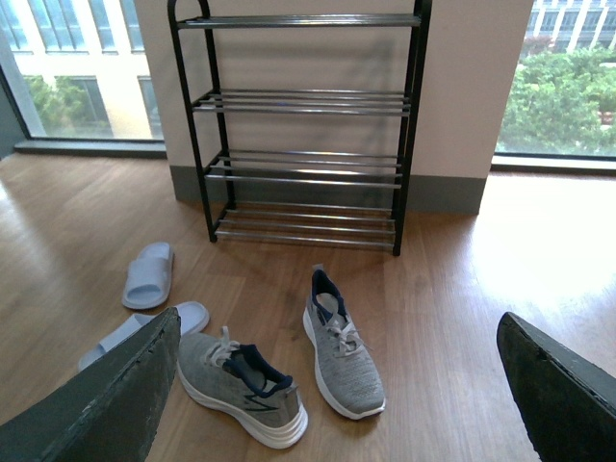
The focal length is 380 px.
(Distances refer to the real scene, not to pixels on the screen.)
<question>What is the distance between pixel <515, 34> and pixel <566, 402>, measured point to point?</question>
<answer>100.5 centimeters.</answer>
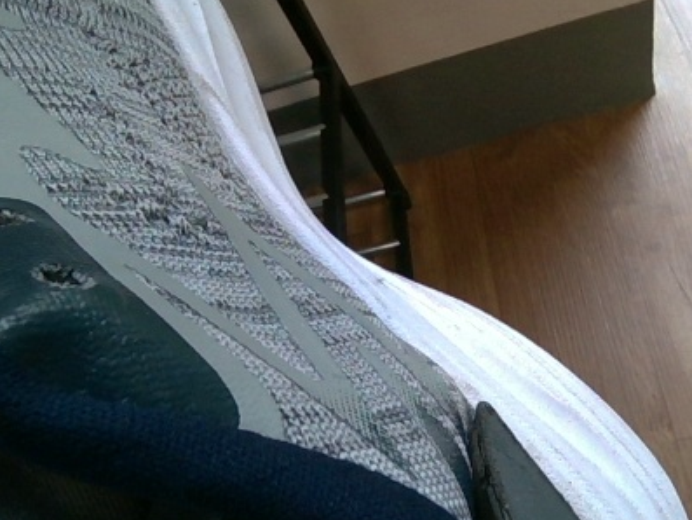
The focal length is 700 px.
<question>What is the distance between pixel <183, 276> and pixel <412, 65>, measured point to point?</question>
<answer>50.6 centimeters.</answer>
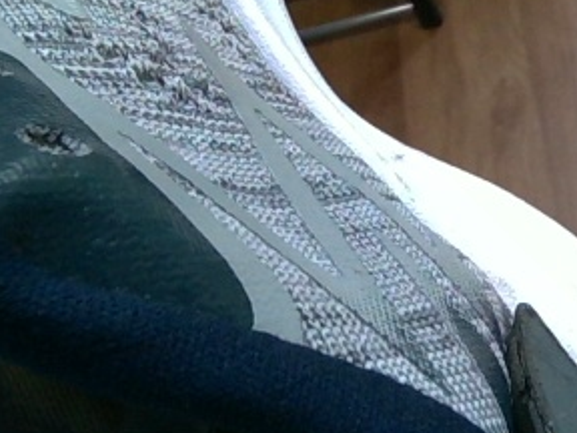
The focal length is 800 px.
<question>What is the distance between pixel <191, 147> and the grey sneaker seen at <151, 3>, measured point to point?</question>
<answer>3.5 centimeters.</answer>
